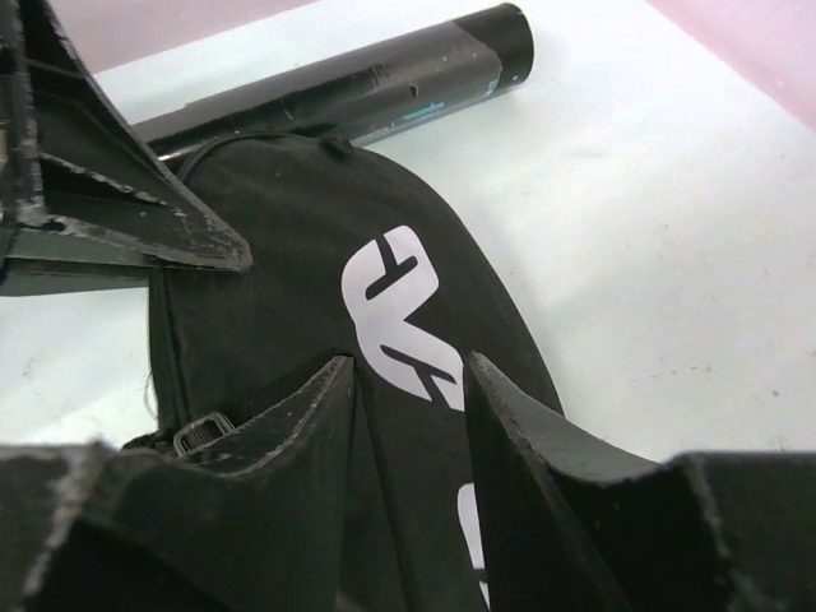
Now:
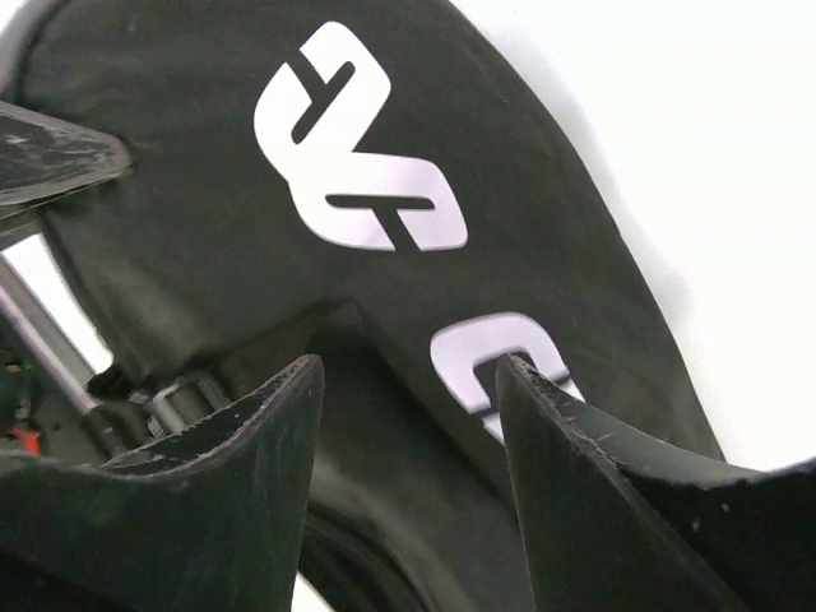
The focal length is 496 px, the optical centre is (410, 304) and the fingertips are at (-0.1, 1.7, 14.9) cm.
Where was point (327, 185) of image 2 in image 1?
[382, 338]
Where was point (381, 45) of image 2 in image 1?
[435, 254]
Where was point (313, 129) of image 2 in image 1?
[381, 293]
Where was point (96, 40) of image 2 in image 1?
[252, 172]
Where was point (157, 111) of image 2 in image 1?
[279, 236]
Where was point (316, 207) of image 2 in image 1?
[373, 351]
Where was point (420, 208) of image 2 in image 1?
[446, 379]
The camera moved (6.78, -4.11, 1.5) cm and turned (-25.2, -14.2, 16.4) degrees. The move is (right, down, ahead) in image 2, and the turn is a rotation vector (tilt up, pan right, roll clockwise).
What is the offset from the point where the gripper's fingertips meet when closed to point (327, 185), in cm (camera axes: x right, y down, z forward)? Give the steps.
Match in image 1: (382, 338)
Lens distortion: small
With the camera's turn undone = (382, 338) rotated by (25.2, 14.2, -16.4) degrees = (487, 100)
Parallax in x = 487 − 327 = 160 px
Pixels from centre = 487 − 410 = 77 px
Depth = (focal length × move right − pixels from centre × move ahead) ÷ parallax = (496 × 6.78 − 77 × 1.5) ÷ 160 = (3362.88 − 115.5) ÷ 160 = 3247.38 ÷ 160 = 20.3 cm
Right of the camera = (x − centre x) × depth ÷ focal length = (327 − 410) × 20.3 ÷ 496 = -3.4 cm
Down from the camera = (y − centre y) × depth ÷ focal length = (185 − 304) × 20.3 ÷ 496 = -4.9 cm
Offset = (right, down, depth) − fingertips = (-3.4, -4.9, 20.3) − (-0.1, 1.7, 14.9) = (-3.3, -6.6, 5.4) cm
Between the fingers? no
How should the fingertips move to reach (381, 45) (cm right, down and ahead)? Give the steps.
Match in image 1: (435, 254)
Lens distortion: small
With the camera's turn undone = (435, 254) rotated by (25.2, 14.2, -16.4) degrees = (523, -27)
Parallax in x = 523 − 381 = 142 px
Pixels from centre = 523 − 410 = 113 px
Depth = (focal length × move right − pixels from centre × move ahead) ÷ parallax = (496 × 6.78 − 113 × 1.5) ÷ 142 = (3362.88 − 169.5) ÷ 142 = 3193.38 ÷ 142 = 22.5 cm
Right of the camera = (x − centre x) × depth ÷ focal length = (381 − 410) × 22.5 ÷ 496 = -1.3 cm
Down from the camera = (y − centre y) × depth ÷ focal length = (45 − 304) × 22.5 ÷ 496 = -11.7 cm
Offset = (right, down, depth) − fingertips = (-1.3, -11.7, 22.5) − (-0.1, 1.7, 14.9) = (-1.2, -13.4, 7.6) cm
Between the fingers? no
